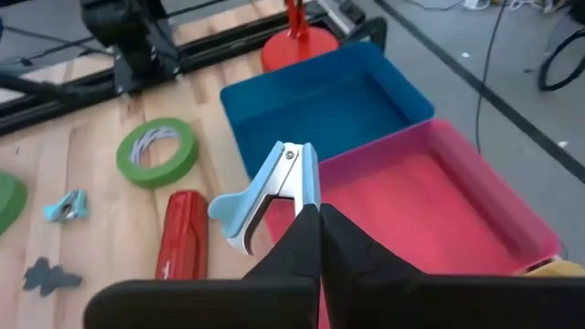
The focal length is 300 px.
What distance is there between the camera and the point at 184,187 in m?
0.432

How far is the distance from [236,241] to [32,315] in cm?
39.1

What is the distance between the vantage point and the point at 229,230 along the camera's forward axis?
0.133m

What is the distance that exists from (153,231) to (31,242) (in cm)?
17.7

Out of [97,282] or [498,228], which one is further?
[97,282]

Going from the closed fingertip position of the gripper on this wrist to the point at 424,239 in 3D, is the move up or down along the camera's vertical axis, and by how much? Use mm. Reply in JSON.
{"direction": "down", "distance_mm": 69}

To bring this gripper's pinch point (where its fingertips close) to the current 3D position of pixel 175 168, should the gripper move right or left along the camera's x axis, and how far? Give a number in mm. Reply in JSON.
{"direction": "left", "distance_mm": 175}

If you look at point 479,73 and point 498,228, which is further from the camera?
point 479,73

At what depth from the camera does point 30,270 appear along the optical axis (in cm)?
33.7

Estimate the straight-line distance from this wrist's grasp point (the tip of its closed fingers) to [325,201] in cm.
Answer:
28.8

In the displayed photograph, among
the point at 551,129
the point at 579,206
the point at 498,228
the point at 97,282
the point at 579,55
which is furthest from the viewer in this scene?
the point at 579,55

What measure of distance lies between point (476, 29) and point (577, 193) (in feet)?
3.760

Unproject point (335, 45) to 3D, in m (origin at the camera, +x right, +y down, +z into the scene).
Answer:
(0.082, -0.220, 0.538)

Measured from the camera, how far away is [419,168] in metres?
0.404

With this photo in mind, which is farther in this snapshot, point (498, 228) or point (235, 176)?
point (235, 176)

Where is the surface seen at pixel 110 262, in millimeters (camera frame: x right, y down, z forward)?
(-233, 125, 381)

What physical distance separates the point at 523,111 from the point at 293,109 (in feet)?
4.926

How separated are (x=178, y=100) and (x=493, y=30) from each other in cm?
205.2

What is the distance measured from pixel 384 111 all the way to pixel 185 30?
472 millimetres

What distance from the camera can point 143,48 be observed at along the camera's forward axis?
51.7 centimetres

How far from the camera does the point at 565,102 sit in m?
1.446

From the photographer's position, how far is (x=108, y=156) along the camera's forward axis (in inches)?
18.99

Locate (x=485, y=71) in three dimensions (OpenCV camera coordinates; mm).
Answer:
(1083, -523, 1624)

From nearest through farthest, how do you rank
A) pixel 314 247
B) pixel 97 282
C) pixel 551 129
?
pixel 314 247
pixel 97 282
pixel 551 129

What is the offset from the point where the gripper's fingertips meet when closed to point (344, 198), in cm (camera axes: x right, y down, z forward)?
(6.1, 2.5, 28.4)

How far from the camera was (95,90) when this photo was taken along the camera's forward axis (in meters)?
0.544

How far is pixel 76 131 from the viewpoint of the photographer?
52.4 centimetres
